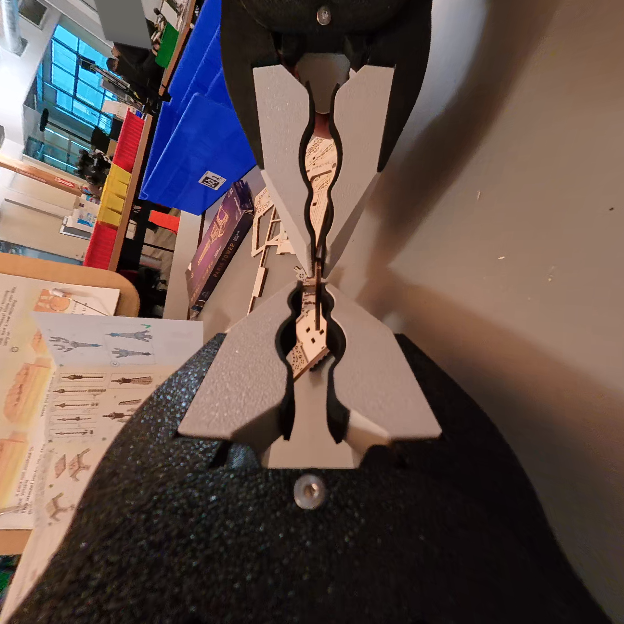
depth of the surface at (x=145, y=95)
Roughly is fine. Around 302 centimetres.
depth of the surface at (x=480, y=88)
Roughly is fine. Around 16 centimetres.
depth of the surface at (x=423, y=354)
Roughly is fine. Around 9 centimetres.
depth of the surface at (x=65, y=8)
Roughly is fine. Around 457 centimetres.
depth of the surface at (x=19, y=433)
Roughly is fine. Around 31 centimetres.
depth of the surface at (x=445, y=532)
Roughly is fine. Around 5 centimetres.
